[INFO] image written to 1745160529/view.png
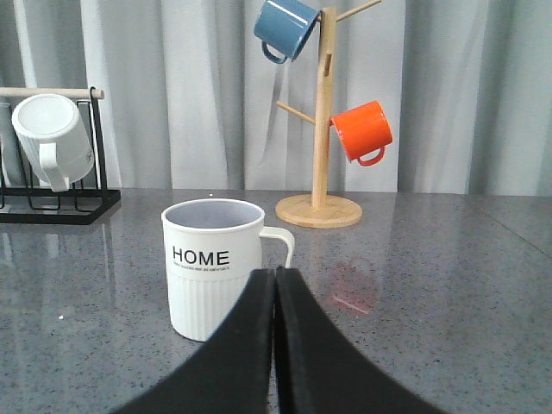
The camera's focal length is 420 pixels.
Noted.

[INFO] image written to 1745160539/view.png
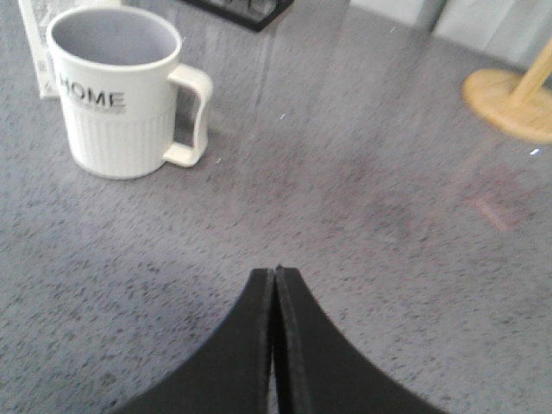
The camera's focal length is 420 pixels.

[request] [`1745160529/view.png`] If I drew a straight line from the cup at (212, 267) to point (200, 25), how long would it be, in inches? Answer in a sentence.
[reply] I get 20.7 in.
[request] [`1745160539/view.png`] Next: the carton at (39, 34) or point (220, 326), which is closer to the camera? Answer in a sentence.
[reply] Point (220, 326) is closer.
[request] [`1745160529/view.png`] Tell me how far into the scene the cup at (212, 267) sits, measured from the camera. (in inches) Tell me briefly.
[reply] Maybe 12.4 in.
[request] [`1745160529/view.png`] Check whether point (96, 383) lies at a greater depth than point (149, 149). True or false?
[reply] False.
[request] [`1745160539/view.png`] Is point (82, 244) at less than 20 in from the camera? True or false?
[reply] True.
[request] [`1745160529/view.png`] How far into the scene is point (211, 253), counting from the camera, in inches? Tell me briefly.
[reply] Around 12.3 in.
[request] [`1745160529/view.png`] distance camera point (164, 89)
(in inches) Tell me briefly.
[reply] Roughly 29.7 in.
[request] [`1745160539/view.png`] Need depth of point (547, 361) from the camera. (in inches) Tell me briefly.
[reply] Depth: 11.4 in.
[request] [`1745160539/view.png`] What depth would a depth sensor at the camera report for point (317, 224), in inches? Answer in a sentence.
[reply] I'd estimate 13.0 in.
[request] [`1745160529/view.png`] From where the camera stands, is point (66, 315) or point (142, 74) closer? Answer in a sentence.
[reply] Point (66, 315) is nearer.
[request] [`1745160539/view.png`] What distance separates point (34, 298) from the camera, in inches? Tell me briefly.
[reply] Around 9.7 in.
